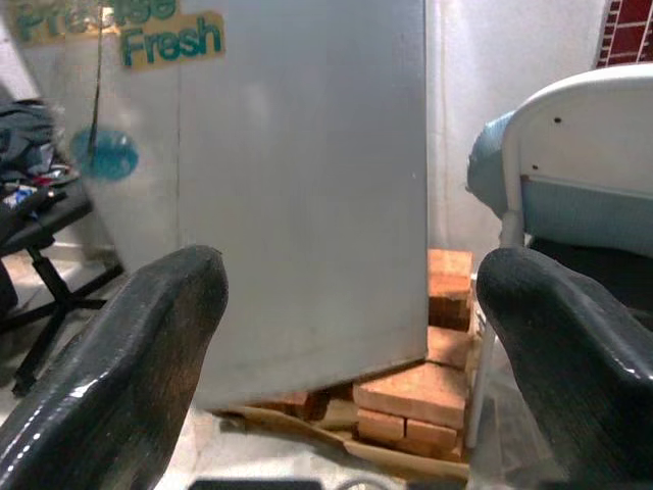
Which lies at a shorter distance from the camera: the spot at (605, 364) or the spot at (177, 225)?
Answer: The spot at (605, 364).
distance camera the spot at (509, 475)
(Unit: meters)
Answer: ~0.811 metres.
Given the spot at (400, 350) and the spot at (347, 68), return the one farther from the camera.
Answer: The spot at (400, 350).
How far from the camera would you say the spot at (460, 370) is, in meters?
Answer: ~0.808 metres.
Guess how far the spot at (462, 387) is from the lens. (Unit: meters)
Answer: ~0.777 metres.
